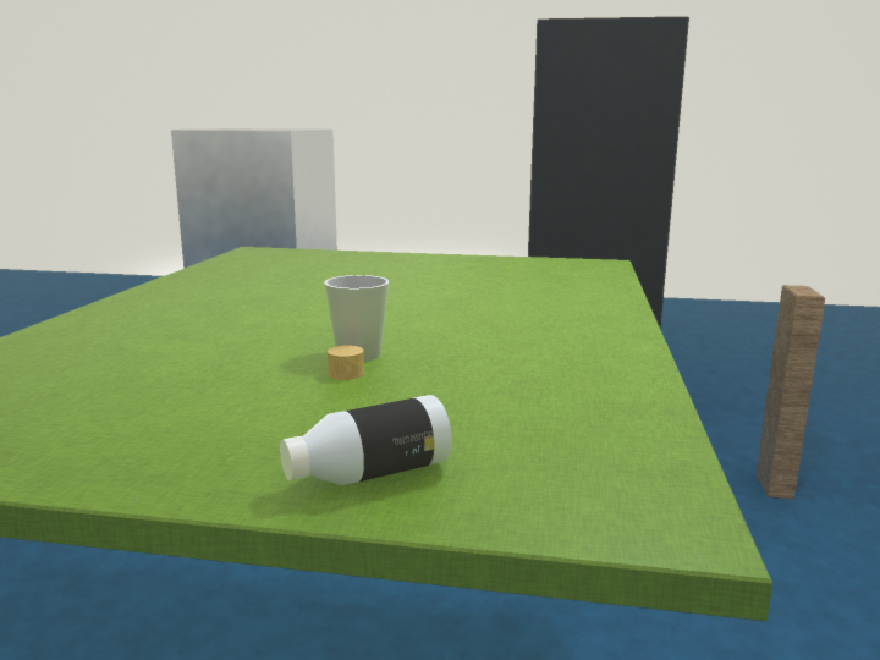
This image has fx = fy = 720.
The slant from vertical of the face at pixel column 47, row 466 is 90°.
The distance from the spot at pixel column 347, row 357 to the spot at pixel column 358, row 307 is 2.6 inches.
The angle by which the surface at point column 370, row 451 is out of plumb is 12°.
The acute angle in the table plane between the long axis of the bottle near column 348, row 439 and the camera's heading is 62°.
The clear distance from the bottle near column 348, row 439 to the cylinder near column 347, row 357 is 7.1 inches.
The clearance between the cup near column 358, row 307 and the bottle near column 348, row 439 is 9.0 inches.
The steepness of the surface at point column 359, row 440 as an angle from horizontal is 58°.
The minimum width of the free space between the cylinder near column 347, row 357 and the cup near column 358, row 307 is 0.7 inches.
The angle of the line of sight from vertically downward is 74°.
